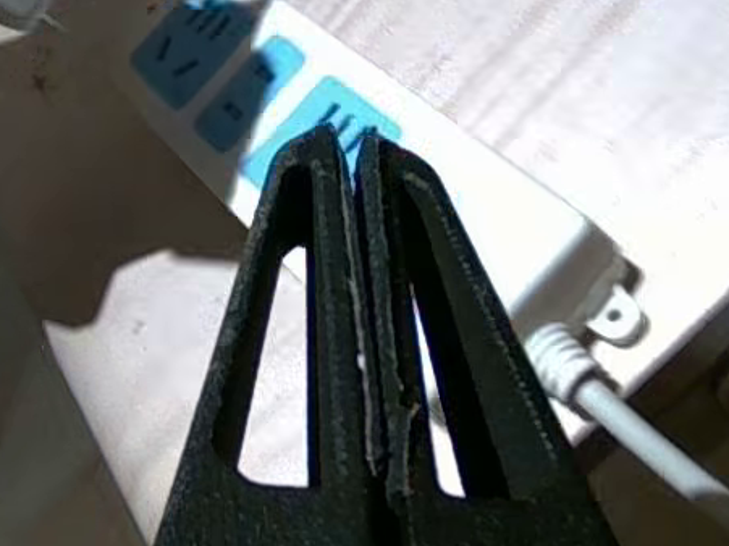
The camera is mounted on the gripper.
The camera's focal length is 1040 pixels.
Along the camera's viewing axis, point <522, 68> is 9.6in out.
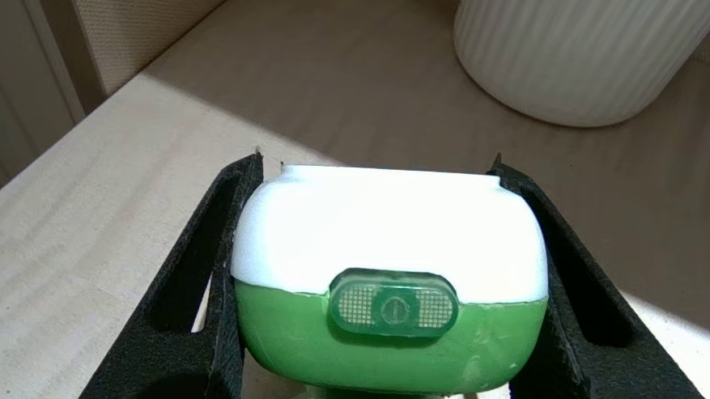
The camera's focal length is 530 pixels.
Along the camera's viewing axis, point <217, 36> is 8.4in out.
